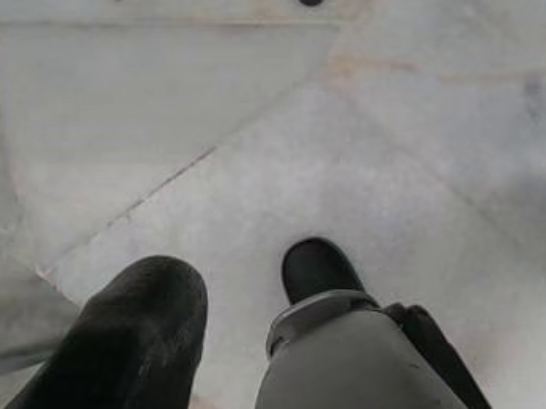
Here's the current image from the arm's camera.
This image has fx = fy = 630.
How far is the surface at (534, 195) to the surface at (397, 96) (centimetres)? 16
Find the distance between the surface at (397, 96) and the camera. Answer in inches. 23
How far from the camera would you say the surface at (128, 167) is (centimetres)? 61
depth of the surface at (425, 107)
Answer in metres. 0.58
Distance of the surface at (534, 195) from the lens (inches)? 23
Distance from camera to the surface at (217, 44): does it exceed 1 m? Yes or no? No.
